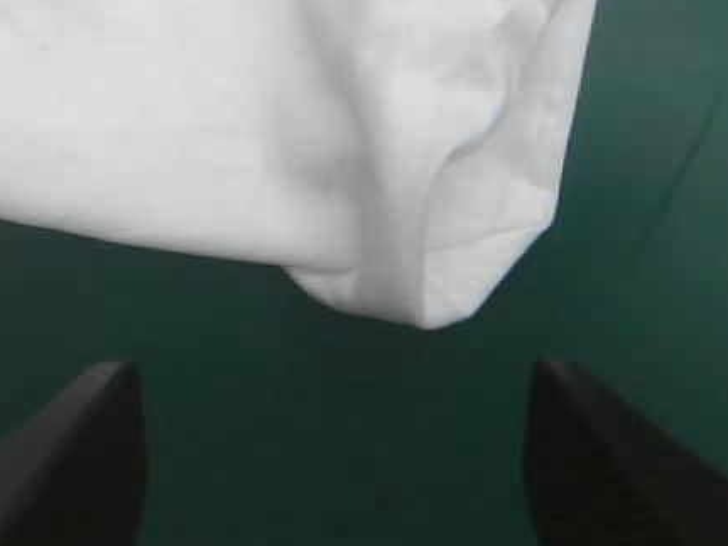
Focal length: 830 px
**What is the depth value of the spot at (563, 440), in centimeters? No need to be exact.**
about 11 cm

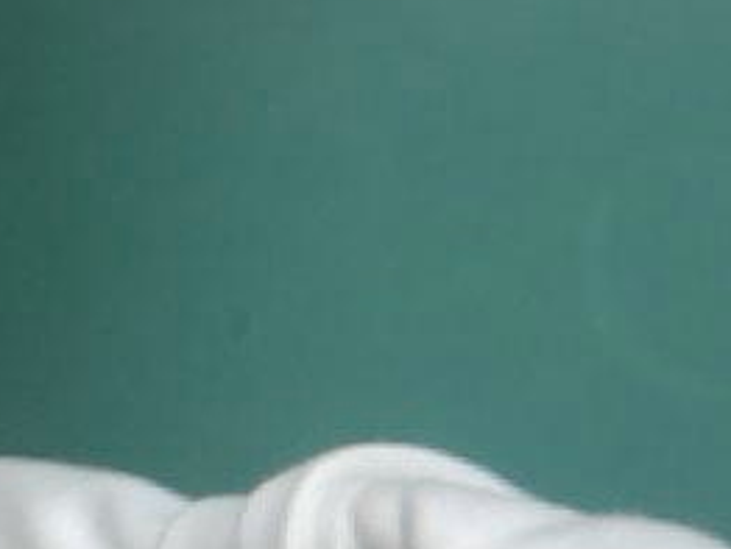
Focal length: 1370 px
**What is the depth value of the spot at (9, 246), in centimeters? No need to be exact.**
about 31 cm

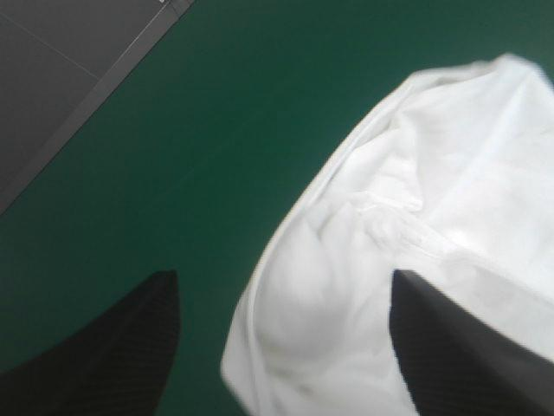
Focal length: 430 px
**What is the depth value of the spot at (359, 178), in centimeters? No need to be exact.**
about 27 cm

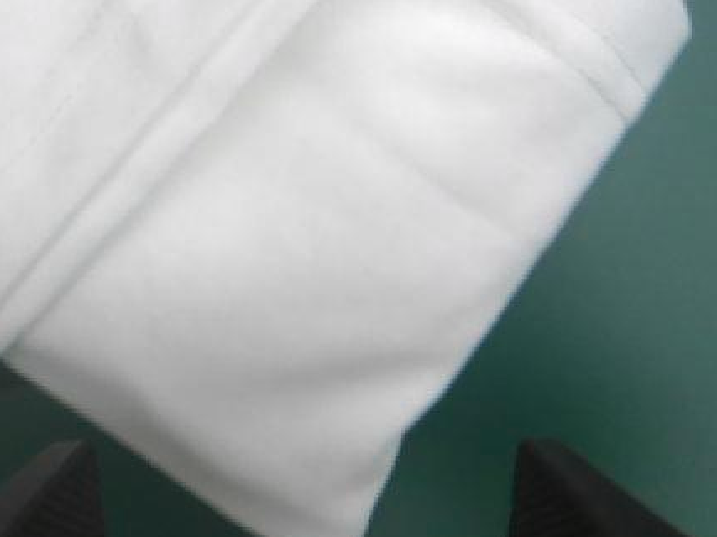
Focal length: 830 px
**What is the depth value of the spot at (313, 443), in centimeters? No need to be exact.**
about 16 cm

